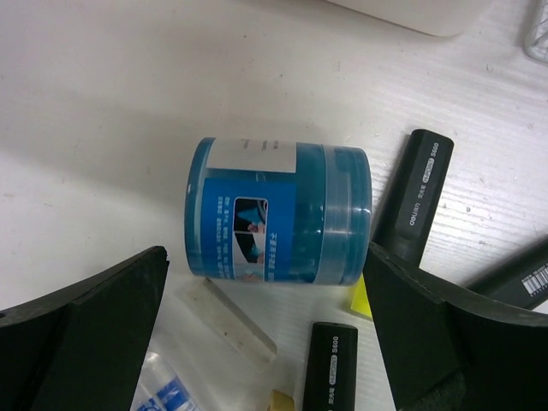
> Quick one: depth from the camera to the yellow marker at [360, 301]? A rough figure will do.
approx. 176 mm
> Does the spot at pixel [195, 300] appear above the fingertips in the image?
no
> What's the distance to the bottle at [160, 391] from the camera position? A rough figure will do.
approx. 169 mm
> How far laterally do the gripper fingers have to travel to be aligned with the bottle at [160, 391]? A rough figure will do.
left 53 mm
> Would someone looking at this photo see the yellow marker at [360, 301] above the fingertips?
no
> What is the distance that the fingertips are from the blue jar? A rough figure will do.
approx. 30 mm
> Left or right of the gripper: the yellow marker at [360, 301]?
right
